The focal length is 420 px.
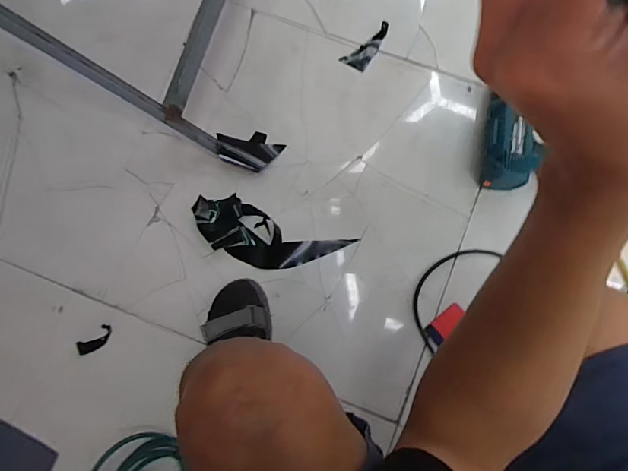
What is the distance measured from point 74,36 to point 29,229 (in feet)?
1.19

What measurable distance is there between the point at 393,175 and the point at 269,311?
318mm

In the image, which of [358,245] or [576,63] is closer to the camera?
[576,63]

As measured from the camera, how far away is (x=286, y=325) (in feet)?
2.34

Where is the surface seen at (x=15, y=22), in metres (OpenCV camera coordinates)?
(-0.338, -0.242, 0.481)

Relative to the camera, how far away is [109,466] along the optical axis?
640mm

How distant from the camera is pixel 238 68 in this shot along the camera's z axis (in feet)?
2.56

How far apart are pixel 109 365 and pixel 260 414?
0.62 m

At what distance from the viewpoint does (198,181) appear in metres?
0.73

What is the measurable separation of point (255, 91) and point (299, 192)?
0.685ft

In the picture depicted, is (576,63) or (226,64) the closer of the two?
(576,63)

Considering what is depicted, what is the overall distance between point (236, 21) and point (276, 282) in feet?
1.60

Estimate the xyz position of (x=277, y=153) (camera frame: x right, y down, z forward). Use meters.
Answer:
(-0.065, -0.145, 0.752)

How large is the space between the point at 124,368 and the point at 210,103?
1.642ft

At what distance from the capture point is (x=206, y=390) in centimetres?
25.1

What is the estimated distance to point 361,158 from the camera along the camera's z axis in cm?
75.0

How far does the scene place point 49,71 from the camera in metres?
0.82

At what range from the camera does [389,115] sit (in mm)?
776

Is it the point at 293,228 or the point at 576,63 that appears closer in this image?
the point at 576,63

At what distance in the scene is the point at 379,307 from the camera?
732 millimetres

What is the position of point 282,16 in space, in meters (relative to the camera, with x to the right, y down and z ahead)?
(-0.059, -0.413, 0.800)
